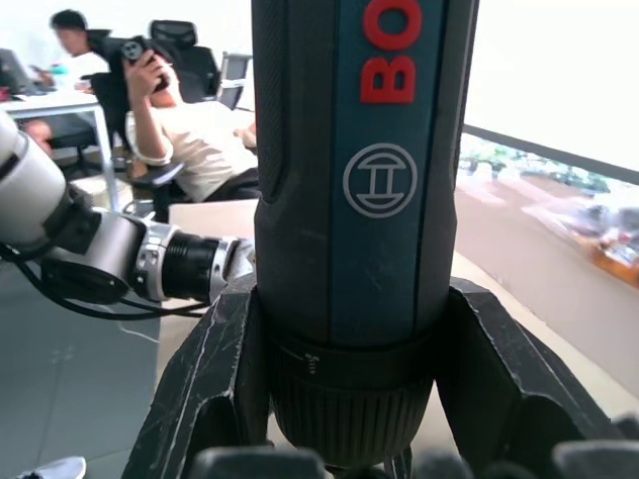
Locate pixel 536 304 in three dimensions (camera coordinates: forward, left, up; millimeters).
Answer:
(456, -251, -76)

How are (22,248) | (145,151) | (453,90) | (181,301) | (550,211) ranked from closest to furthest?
(453,90) < (22,248) < (181,301) < (550,211) < (145,151)

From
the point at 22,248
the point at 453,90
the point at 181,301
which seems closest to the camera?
the point at 453,90

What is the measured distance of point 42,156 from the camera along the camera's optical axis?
0.276 m

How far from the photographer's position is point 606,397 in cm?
33.6

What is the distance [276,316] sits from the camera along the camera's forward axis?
7.5 cm

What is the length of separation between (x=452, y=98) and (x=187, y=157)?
4.801 ft

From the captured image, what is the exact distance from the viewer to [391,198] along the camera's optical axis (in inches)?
2.43

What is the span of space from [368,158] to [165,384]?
0.046 m

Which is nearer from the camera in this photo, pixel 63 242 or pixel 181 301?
pixel 63 242

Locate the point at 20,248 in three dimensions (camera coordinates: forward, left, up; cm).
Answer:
(28.5, 21.8, -0.6)

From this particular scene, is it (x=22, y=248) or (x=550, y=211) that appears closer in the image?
(x=22, y=248)

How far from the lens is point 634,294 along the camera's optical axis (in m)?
0.479

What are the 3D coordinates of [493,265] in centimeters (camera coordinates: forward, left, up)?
(53.6, -23.6, -3.5)

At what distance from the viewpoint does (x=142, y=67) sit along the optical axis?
1.217m

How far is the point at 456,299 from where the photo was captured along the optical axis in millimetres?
78

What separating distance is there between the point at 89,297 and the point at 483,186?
2.477 feet

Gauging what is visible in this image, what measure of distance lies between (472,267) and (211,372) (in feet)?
1.701

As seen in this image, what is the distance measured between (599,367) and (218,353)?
0.425 meters

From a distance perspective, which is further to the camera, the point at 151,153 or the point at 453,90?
the point at 151,153

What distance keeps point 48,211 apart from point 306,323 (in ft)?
0.942

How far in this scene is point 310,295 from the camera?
0.224 feet

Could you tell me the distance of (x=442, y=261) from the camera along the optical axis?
0.228 feet
